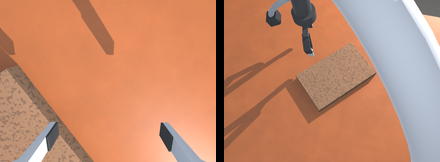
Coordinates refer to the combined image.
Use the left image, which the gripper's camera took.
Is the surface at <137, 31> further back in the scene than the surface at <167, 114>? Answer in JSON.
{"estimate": false}

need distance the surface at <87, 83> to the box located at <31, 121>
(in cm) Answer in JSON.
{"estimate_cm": 7.8}

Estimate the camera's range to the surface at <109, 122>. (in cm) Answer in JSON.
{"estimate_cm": 16.8}

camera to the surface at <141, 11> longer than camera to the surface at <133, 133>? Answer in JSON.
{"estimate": false}

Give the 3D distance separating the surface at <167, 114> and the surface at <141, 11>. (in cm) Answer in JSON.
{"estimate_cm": 12.9}

